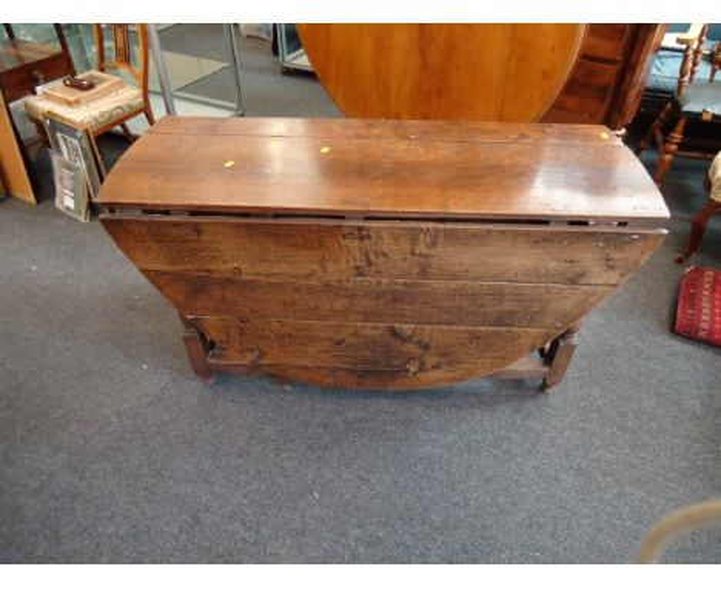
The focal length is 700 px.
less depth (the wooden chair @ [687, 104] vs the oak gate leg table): The oak gate leg table
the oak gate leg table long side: 1.53 m
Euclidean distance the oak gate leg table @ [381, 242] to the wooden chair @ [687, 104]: 1.82 m
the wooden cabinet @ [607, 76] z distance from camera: 2.77 m
